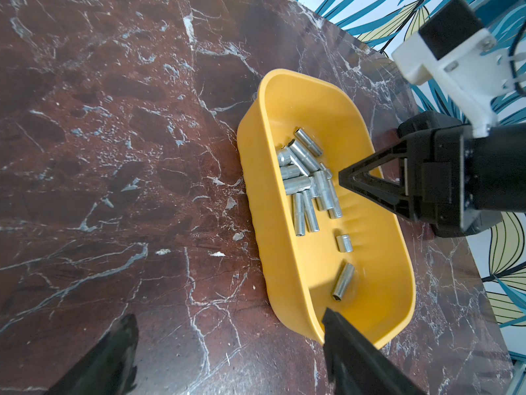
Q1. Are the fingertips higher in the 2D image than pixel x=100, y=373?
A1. Yes

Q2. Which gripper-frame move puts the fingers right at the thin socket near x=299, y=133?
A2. Right 9.0 centimeters, up 2.5 centimeters and forward 23.7 centimeters

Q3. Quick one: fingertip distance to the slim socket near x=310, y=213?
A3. 19.4 centimeters

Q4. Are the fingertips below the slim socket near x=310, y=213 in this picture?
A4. Yes

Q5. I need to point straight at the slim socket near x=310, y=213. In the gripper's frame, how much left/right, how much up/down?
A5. Right 9.3 centimeters and down 4.7 centimeters

